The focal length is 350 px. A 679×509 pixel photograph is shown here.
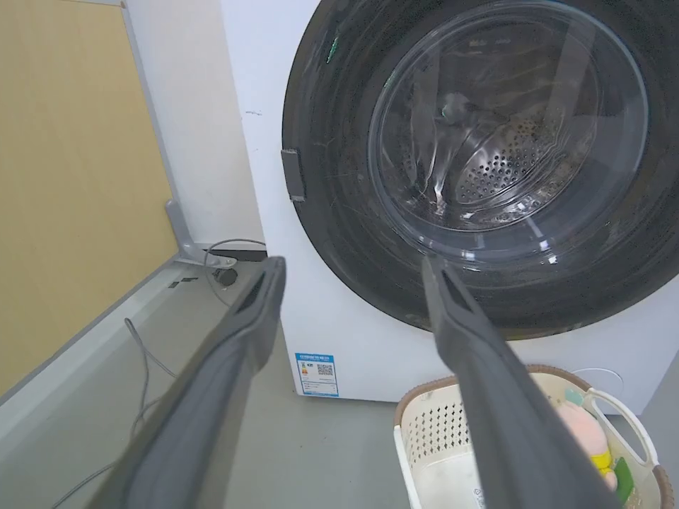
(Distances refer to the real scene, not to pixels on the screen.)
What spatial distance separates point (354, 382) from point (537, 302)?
343mm

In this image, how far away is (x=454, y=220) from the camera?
1.538 ft

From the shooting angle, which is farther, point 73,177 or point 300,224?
point 73,177

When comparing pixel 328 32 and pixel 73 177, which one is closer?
pixel 328 32

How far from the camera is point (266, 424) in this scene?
0.661 meters

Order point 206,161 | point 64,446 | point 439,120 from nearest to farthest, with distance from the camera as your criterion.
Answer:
point 439,120 → point 64,446 → point 206,161

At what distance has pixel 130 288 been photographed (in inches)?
38.37

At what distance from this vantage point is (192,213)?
45.54 inches

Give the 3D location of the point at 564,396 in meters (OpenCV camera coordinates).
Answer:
(0.338, 0.215, 0.495)

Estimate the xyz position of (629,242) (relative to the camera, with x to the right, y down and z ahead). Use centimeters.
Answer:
(33.4, -1.3, 36.9)

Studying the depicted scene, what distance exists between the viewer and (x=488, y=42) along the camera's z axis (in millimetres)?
348

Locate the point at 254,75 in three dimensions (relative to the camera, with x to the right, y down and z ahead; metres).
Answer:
(-0.097, -0.203, 0.390)

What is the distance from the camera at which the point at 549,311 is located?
16.66 inches

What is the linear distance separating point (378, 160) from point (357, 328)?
266 millimetres

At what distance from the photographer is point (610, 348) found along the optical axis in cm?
48.4

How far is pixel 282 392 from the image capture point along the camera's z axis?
0.723 metres

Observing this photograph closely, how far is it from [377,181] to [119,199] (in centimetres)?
78.2

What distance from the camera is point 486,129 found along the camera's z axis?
41.1 cm

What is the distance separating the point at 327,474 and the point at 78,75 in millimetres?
965

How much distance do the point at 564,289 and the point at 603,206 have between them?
111mm

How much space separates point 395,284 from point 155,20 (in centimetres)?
94.2

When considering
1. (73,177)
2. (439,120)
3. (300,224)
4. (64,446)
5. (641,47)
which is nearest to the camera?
(641,47)

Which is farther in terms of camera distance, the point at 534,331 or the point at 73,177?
the point at 73,177
